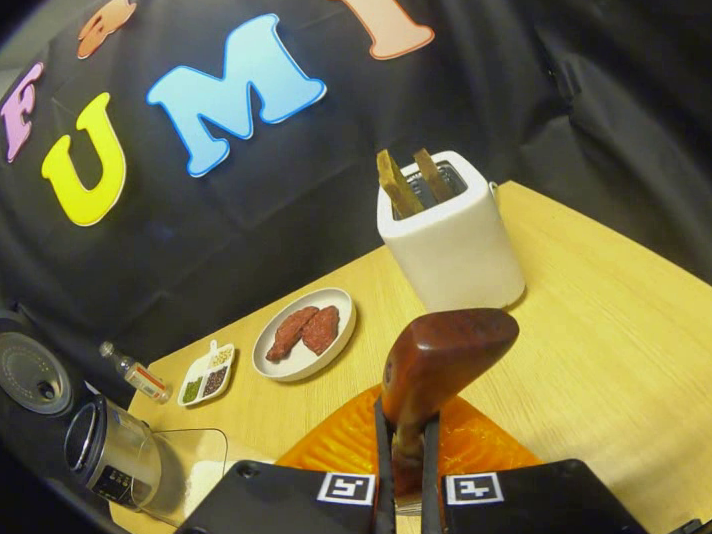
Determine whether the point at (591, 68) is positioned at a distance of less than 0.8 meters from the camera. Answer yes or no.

Yes.

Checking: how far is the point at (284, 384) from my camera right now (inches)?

Its depth is about 17.6 inches.

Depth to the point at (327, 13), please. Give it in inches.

20.0 inches from the camera.

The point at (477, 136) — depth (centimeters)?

It's roughly 65.3 centimeters from the lens.

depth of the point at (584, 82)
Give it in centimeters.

It's 44.0 centimeters away.

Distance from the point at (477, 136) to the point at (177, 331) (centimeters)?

Around 99.1 centimeters.

